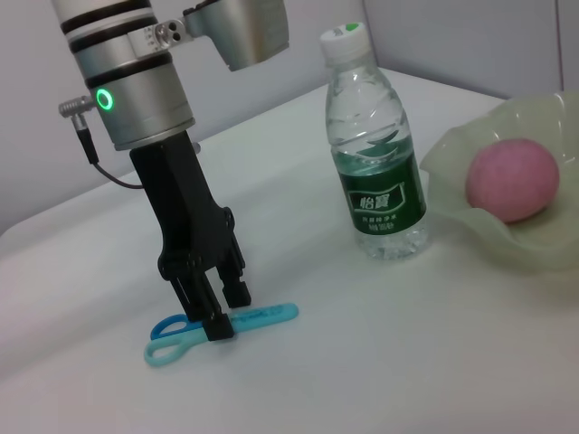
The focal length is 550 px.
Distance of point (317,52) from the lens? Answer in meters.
0.856 m.
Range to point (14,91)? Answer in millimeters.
708 mm.
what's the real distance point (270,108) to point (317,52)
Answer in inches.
4.5 in.
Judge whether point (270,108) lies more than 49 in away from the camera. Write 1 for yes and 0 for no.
0
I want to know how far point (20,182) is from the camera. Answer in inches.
29.7 in.
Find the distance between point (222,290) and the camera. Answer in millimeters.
472 mm.
